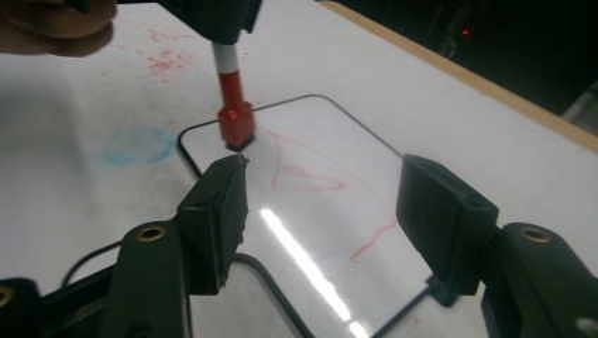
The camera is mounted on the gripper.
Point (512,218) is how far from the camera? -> Around 0.238 meters
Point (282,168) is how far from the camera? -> Around 0.236 meters
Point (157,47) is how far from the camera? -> Around 0.353 meters
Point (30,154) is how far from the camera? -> Around 0.215 meters
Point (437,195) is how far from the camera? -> Around 0.083 meters
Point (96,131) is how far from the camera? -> Around 0.241 meters
